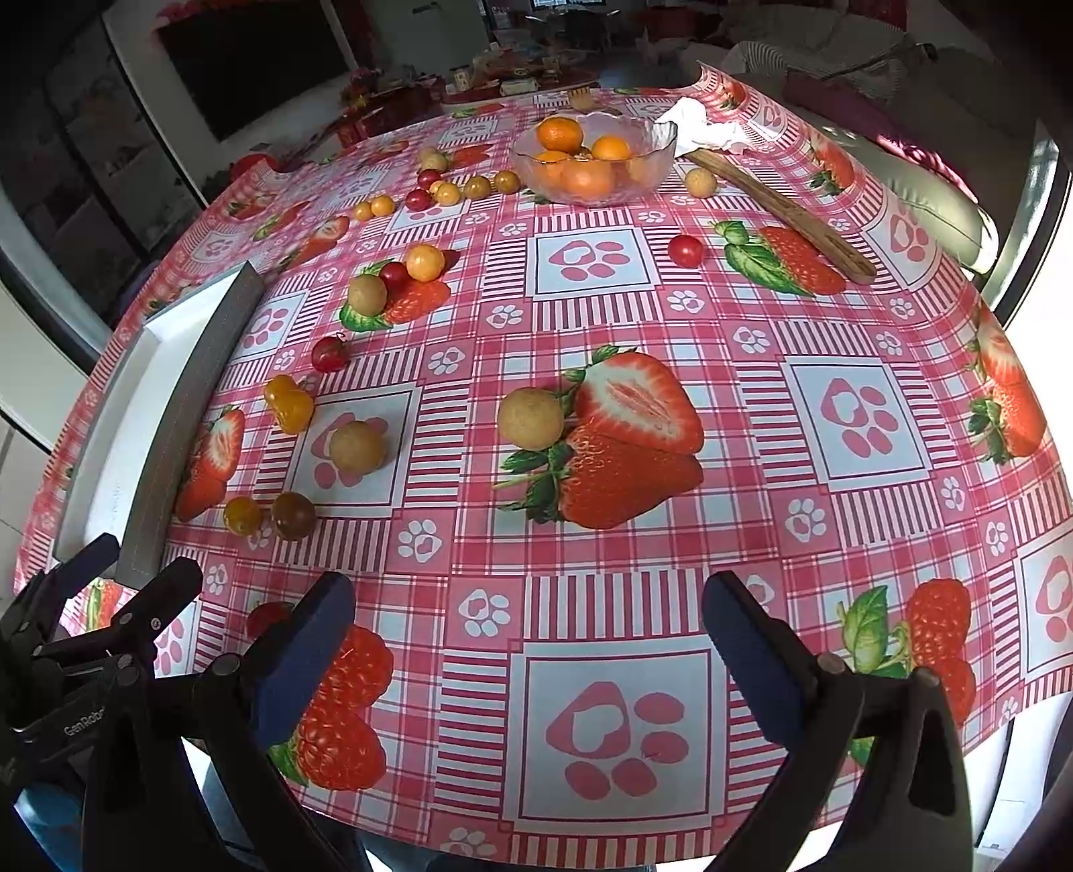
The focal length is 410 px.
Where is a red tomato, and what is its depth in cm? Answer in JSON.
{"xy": [683, 249], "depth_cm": 19.4}
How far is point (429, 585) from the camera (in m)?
0.151
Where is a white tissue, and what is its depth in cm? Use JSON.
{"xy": [698, 131], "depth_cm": 25.9}
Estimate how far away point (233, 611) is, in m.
0.160
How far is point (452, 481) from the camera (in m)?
0.171
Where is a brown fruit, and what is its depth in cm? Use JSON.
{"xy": [367, 292], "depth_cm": 22.2}
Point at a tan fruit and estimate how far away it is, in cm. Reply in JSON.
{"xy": [530, 416], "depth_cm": 15.8}
